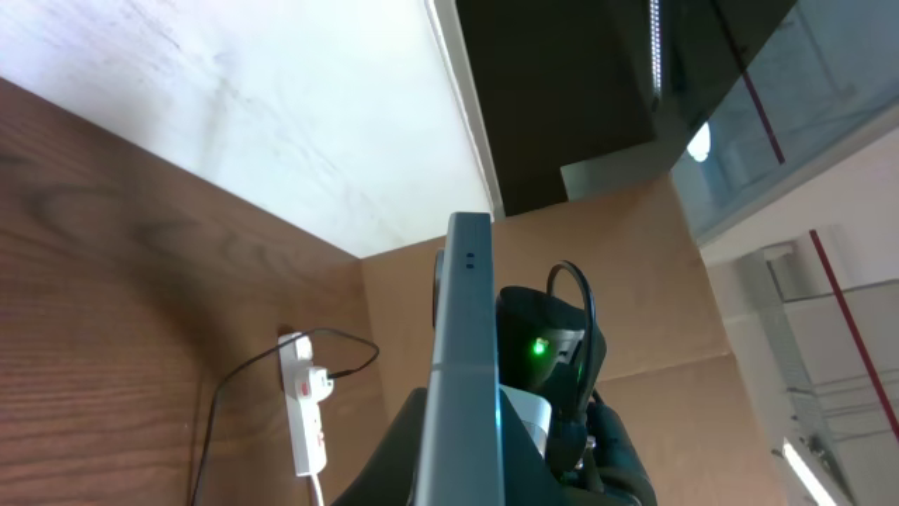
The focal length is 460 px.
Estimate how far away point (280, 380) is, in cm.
67.8
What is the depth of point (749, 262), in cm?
304.9
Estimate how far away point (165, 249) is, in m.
0.511
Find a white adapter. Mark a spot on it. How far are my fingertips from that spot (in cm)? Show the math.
Where the fingertips would meet: pixel (448, 415), depth ~ 9.5 cm
White adapter: pixel (306, 384), depth ~ 66.3 cm
Forward = object depth - fingertip depth = 66.3 - 9.5 = 56.8 cm
Right of the fingertips ~ -21.2 cm
Down from the fingertips ~ 15.6 cm
Distance = sqrt(forward**2 + right**2 + down**2) = sqrt(56.8**2 + (-21.2)**2 + 15.6**2) = 62.6 cm
